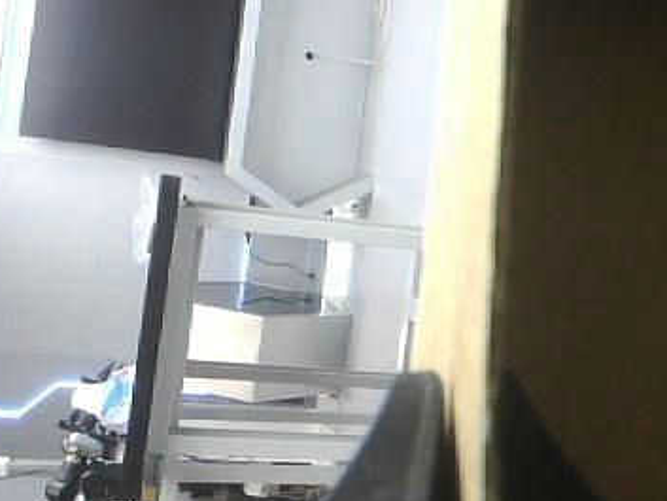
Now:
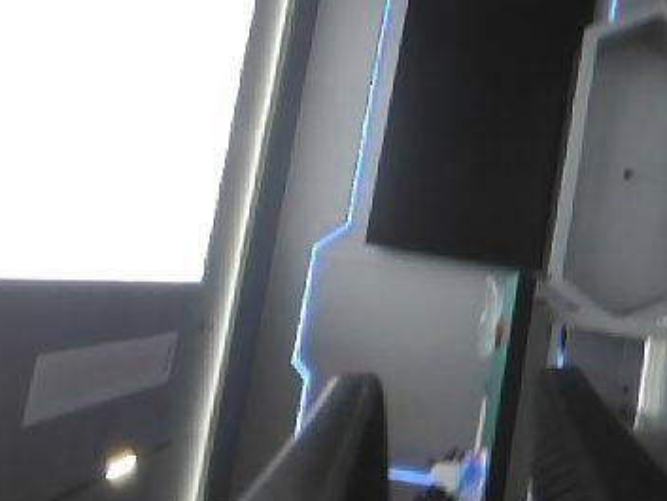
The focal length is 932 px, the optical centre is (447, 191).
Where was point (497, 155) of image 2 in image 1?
[169, 35]
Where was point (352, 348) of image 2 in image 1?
[12, 255]
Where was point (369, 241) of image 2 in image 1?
[23, 132]
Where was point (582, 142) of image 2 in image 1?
[261, 23]
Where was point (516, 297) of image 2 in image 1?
[160, 200]
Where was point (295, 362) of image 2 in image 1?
out of view
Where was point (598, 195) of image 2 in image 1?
[278, 78]
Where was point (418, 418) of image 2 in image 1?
[91, 317]
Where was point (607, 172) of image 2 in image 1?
[287, 55]
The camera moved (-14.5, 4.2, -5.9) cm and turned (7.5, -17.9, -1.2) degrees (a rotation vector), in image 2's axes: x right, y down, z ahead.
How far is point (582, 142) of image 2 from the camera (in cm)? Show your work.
Match in image 1: (261, 23)
Lens distortion: small
With the camera's turn undone = (261, 23) rotated by (-7.5, 17.9, 1.2) degrees = (558, 148)
Shift in x = 558 - 582 = -24 px
Pixels from centre = 558 - 447 = 111 px
Depth = (focal length * move right - pixels from centre * move ahead) / shift = (932 * (-14.5) - 111 * (-5.9)) / (-24) = (-13514 - (-654.9)) / (-24) = -12859.1 / (-24) = 535.8 cm
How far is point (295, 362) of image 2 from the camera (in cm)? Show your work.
Match in image 1: out of view, so can't triangulate
Depth by eye: about 560.3 cm
